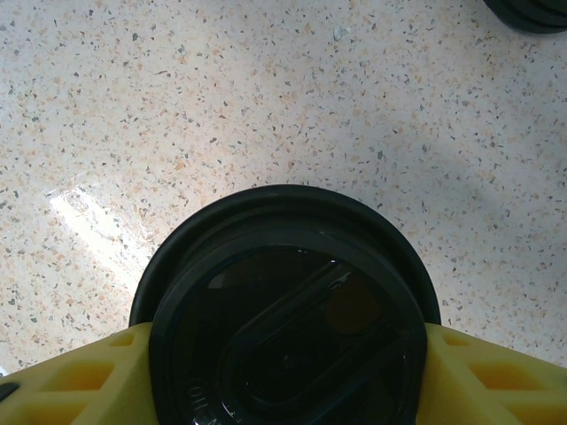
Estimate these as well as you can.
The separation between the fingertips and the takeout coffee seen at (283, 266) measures 2.5 centimeters.
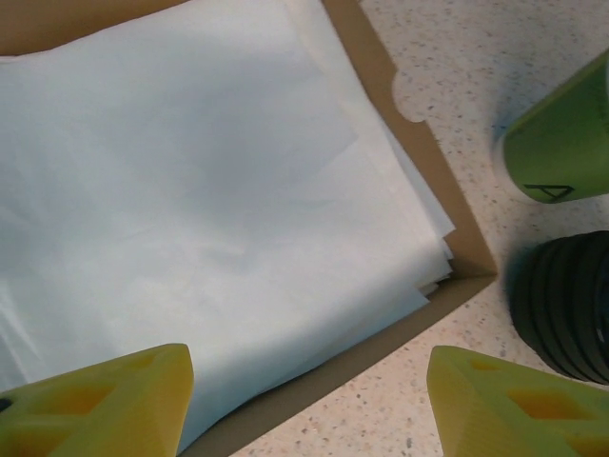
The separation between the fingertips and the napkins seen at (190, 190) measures 12.8 centimeters.
